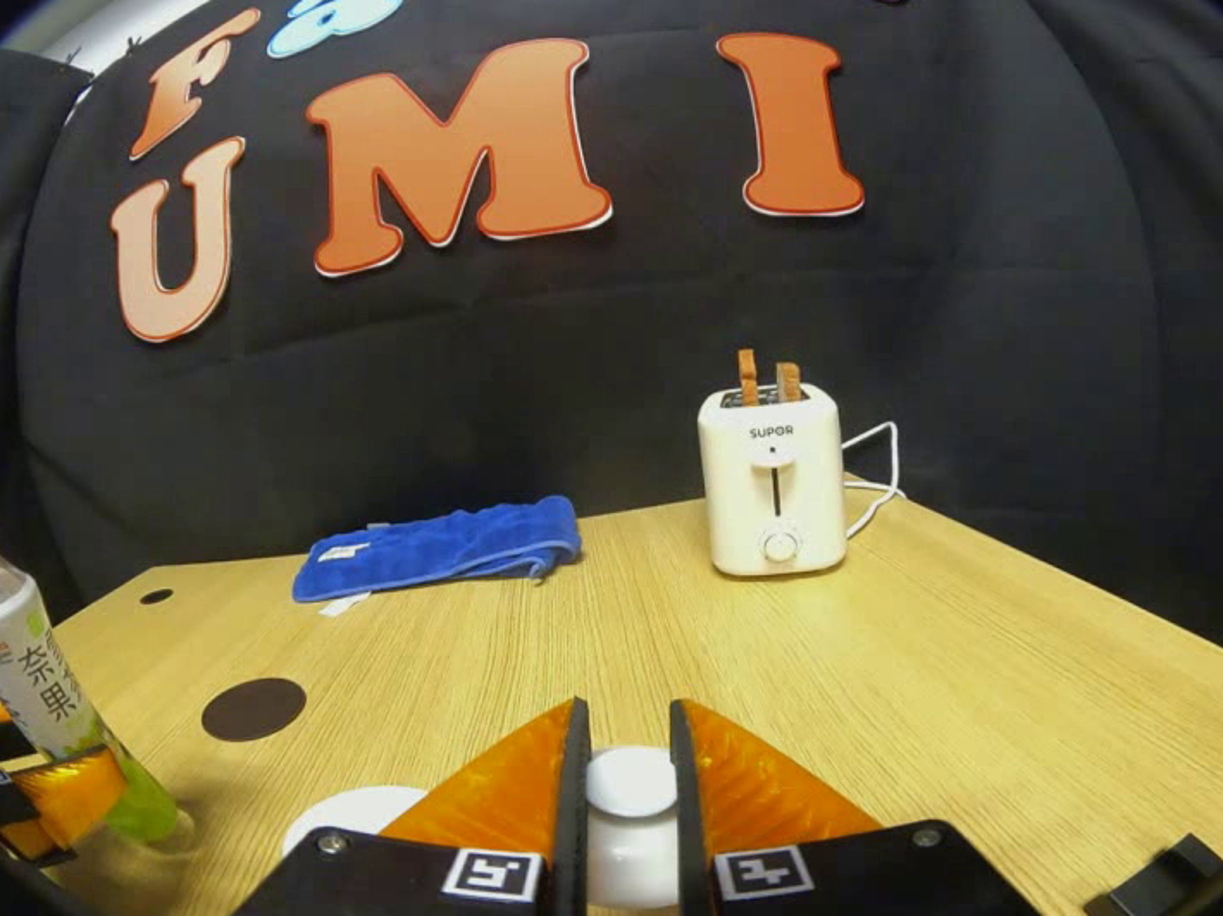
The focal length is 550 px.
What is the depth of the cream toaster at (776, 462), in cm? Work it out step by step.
Physical size ≈ 12.9 cm
Opposite edges: (702, 469), (843, 456)
Apparent size = √((843 − 702)² + (469 − 456)²) = 142 px
Distance = focal length × physical size / apparent size = 550 × 12.9 / 142 = 50.0 cm
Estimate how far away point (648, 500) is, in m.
0.775
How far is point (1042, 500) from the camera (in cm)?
62.2
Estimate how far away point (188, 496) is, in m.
0.706
